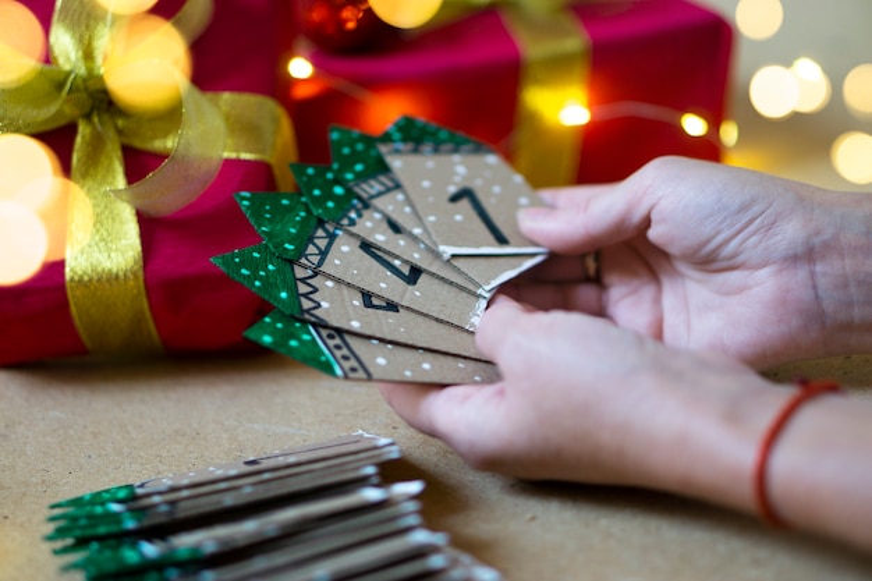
Of the red string bracelet and the fan of cardboard tags, the one nearer the lens is the red string bracelet.
The scene depth at the surface at (383, 264) is 645 mm.
The distance from the camera to the surface at (178, 266) is 669 mm.
The scene depth at the surface at (2, 488) is 602 mm.
The surface at (436, 343) is at a depth of 604 mm.
